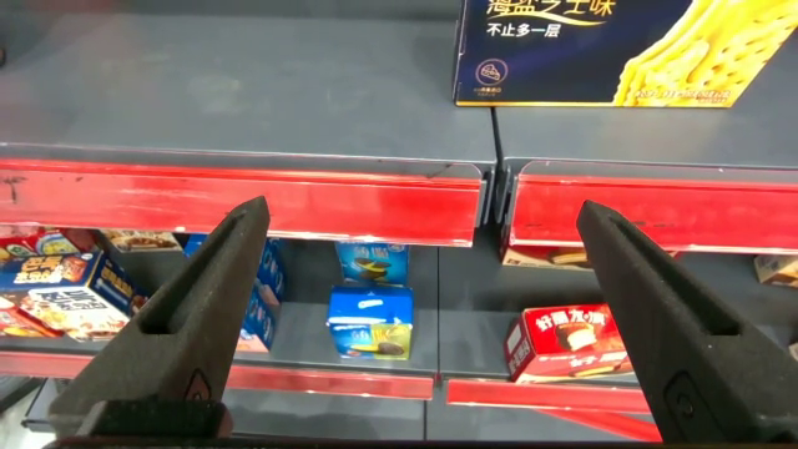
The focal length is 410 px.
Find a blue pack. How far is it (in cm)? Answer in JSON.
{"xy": [369, 317], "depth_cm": 46.4}
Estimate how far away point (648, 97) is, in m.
0.227
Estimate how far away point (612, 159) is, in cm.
20.9
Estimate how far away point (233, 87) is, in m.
0.250
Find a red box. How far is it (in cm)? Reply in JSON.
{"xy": [564, 347], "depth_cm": 45.9}
